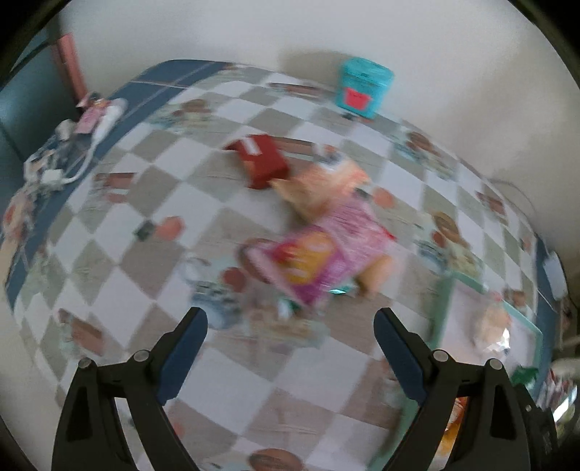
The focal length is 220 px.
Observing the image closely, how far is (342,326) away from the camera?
18.6 centimetres

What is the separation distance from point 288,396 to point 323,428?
0.153ft

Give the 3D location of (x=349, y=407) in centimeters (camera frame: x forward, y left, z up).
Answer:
(15.7, -5.4, -14.1)

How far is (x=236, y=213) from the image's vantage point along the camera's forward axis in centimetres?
21.9

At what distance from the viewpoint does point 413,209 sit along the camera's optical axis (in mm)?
244

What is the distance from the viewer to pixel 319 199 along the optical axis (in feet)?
0.648

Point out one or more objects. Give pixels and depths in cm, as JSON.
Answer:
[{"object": "pink snack bag", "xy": [319, 261], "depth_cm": 14.1}, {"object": "teal tin", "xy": [364, 86], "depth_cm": 25.3}, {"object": "peach-coloured pack", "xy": [322, 188], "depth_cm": 19.8}, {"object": "red box", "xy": [259, 159], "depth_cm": 21.8}]

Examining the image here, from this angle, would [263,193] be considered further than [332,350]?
Yes

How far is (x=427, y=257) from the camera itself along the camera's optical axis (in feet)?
0.723

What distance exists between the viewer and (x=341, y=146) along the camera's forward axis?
27.2cm

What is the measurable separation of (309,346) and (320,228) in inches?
3.94

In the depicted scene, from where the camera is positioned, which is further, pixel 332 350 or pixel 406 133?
pixel 406 133

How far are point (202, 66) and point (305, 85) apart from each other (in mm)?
264

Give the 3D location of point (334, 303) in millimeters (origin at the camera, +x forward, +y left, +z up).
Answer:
(193, -41, -49)

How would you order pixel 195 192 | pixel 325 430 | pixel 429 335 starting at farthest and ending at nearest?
pixel 195 192 → pixel 429 335 → pixel 325 430

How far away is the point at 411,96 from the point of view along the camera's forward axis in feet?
0.926

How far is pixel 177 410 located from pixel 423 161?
44.6 cm

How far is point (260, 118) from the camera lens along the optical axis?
28.2 centimetres
